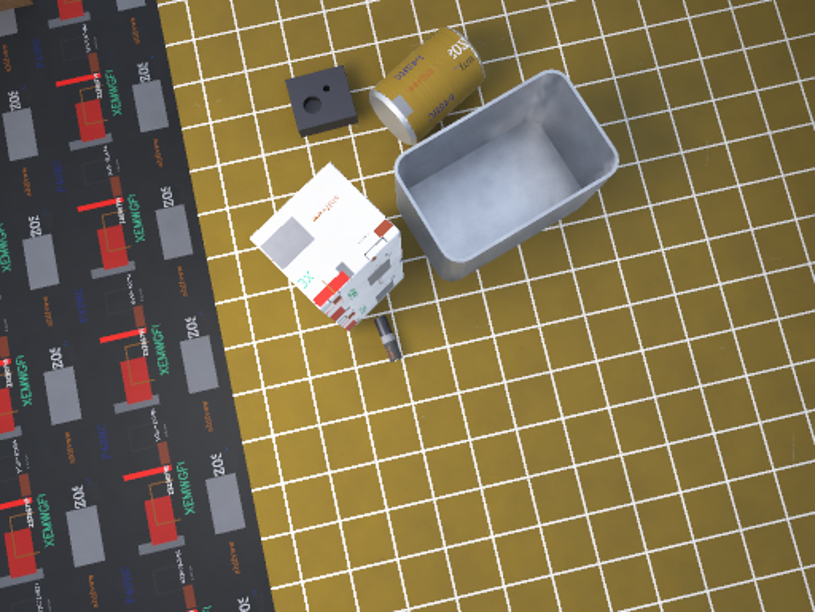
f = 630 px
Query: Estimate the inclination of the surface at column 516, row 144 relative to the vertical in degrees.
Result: ~90 deg.
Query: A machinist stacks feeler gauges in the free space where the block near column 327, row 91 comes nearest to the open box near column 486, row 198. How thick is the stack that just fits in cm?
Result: ~9.4 cm.
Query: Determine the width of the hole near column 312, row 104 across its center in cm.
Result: ~2.1 cm.
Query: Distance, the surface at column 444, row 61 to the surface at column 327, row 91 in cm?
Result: ~14.5 cm.
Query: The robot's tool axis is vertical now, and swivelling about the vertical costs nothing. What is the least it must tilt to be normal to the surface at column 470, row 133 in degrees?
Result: ~90 deg.
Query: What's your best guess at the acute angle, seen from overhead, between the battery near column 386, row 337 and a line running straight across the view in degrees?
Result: ~68 deg.
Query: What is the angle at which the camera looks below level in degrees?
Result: ~83 deg.
